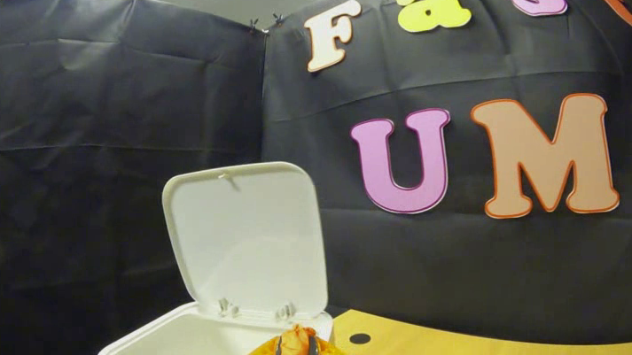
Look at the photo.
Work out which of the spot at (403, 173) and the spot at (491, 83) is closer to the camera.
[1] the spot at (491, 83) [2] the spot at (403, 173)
1
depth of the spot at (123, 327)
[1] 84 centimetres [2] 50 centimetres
1
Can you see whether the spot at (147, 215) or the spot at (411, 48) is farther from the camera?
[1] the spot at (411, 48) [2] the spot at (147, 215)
2
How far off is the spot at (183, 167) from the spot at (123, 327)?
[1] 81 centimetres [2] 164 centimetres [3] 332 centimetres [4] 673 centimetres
1
